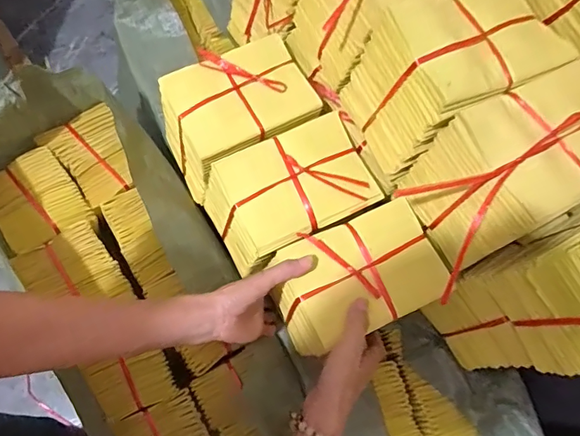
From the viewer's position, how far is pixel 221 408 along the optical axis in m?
0.534

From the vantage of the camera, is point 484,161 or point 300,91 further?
point 300,91

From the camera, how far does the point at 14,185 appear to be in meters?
0.579

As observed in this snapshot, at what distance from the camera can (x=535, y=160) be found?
0.446 meters

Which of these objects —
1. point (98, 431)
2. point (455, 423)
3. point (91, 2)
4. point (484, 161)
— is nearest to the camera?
point (484, 161)

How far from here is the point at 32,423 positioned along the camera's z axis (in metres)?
0.755

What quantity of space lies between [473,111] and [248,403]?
404mm

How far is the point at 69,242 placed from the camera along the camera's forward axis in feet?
1.875

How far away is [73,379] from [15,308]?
0.741 ft

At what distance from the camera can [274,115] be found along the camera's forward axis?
541 mm

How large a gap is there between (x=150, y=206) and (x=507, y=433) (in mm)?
536

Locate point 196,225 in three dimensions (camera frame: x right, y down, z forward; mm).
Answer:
(-128, 11, 592)

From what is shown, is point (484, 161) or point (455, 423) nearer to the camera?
point (484, 161)

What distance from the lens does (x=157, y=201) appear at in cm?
57.4

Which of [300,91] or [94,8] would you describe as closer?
[300,91]

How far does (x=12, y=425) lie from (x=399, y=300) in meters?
0.674

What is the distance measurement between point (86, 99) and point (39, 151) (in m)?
0.101

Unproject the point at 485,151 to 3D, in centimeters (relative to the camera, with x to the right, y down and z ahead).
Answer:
(17.0, -5.7, 43.6)

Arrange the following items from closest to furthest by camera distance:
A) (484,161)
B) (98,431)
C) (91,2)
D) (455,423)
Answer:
(484,161) < (98,431) < (455,423) < (91,2)

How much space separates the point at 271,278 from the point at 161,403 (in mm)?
227

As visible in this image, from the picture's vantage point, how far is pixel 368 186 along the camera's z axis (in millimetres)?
529

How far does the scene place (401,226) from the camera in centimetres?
51.7

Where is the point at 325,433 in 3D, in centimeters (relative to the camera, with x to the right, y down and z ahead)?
(3.0, 19.1, 38.8)
